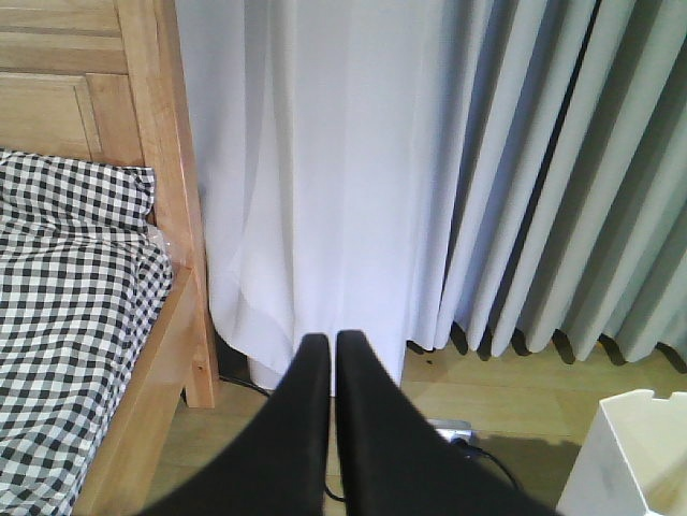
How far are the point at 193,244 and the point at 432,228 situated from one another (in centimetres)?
50.2

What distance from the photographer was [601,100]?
3.428ft

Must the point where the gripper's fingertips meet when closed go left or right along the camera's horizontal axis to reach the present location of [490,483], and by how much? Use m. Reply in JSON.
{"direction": "right", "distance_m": 0.019}

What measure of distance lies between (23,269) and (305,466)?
2.463 feet

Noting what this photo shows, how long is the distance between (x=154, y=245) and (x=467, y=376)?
841 millimetres

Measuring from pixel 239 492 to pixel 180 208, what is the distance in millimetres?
874

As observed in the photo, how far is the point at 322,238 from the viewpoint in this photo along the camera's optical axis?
38.75 inches

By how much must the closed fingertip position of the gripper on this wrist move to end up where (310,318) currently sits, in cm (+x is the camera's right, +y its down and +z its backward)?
(-4.3, 13.5, -92.5)

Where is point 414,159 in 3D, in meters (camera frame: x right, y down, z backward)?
(0.144, -0.131, -0.934)

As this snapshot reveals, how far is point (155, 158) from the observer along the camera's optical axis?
848mm

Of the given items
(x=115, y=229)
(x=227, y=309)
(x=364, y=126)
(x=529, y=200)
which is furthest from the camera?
(x=529, y=200)

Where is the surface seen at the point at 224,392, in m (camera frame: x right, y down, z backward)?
(-0.249, 0.367, -1.240)

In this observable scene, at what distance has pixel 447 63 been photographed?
0.95m

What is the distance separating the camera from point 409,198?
968mm

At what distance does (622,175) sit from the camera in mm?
1073

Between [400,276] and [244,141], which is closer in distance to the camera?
[244,141]

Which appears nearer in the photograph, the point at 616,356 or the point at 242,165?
the point at 242,165

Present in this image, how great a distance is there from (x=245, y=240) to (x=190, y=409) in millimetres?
448

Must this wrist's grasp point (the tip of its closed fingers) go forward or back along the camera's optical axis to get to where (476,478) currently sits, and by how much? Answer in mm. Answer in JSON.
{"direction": "back", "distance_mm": 54}

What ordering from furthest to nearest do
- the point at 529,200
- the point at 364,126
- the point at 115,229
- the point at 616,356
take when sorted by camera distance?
the point at 616,356, the point at 529,200, the point at 364,126, the point at 115,229

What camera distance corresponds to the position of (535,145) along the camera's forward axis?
102.7 centimetres

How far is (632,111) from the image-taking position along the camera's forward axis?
98.9 cm

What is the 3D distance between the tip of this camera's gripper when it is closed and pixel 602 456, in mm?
681

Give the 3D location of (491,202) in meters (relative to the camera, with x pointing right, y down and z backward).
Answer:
(0.338, -0.068, -1.139)

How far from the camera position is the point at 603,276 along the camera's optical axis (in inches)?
48.10

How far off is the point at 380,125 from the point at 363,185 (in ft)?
0.37

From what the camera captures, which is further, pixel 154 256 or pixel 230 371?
pixel 230 371
